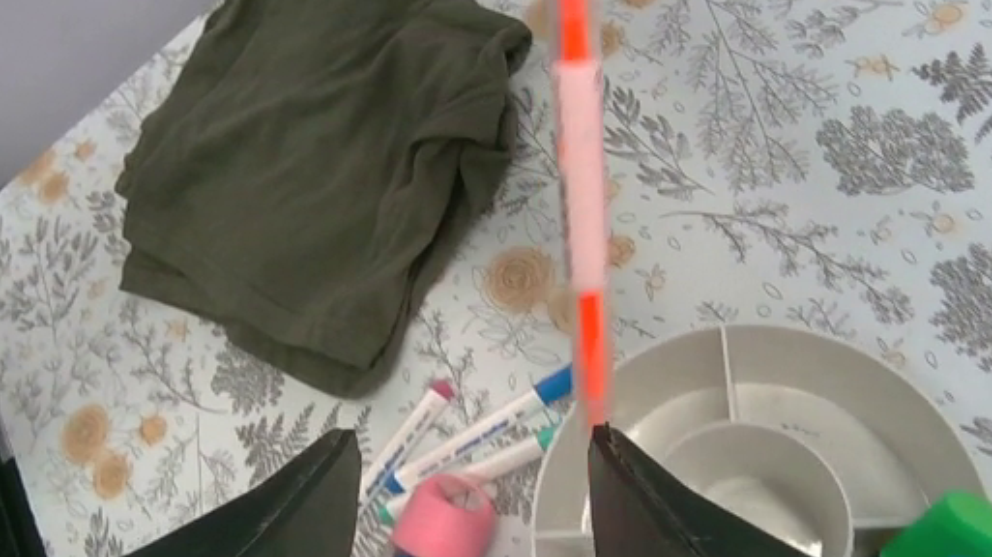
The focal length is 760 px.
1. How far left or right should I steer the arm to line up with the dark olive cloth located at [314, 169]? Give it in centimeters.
That's 10.1 centimeters to the left.
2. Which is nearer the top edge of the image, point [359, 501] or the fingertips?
The fingertips are nearer the top of the image than point [359, 501].
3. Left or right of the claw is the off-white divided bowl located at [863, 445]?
Looks like right.
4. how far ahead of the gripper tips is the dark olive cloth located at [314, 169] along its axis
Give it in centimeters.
About 29.7 centimeters along the axis.
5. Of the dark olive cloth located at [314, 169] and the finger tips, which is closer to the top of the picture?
The dark olive cloth located at [314, 169] is closer to the top edge than the finger tips.
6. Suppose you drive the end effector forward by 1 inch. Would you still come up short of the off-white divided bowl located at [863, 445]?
yes
